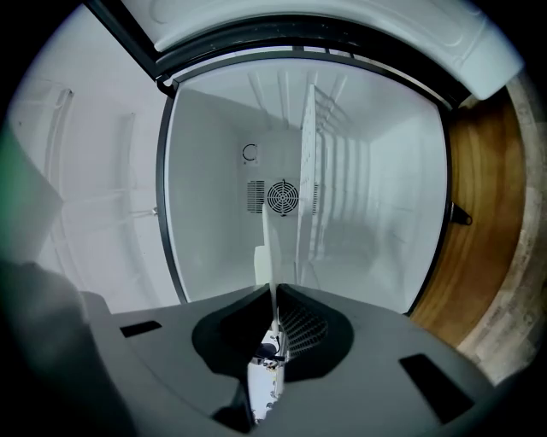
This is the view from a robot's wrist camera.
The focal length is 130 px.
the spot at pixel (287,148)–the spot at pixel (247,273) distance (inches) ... 13.6
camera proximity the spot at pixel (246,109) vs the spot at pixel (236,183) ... spot at pixel (246,109)
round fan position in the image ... (281,197)
